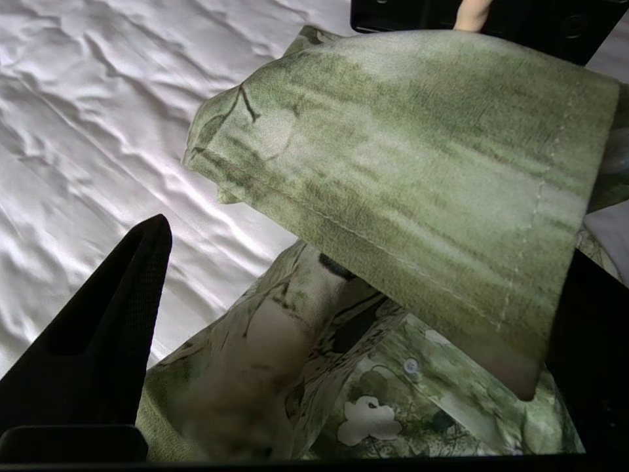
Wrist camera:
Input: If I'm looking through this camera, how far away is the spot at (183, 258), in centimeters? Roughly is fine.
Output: 38 cm
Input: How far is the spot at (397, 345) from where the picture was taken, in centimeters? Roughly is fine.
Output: 37 cm
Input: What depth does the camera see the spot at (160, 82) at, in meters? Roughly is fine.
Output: 0.45 m
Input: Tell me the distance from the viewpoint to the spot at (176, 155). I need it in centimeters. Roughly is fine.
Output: 42 cm
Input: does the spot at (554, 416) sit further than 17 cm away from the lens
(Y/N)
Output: Y
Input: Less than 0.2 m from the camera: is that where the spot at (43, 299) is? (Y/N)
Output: N
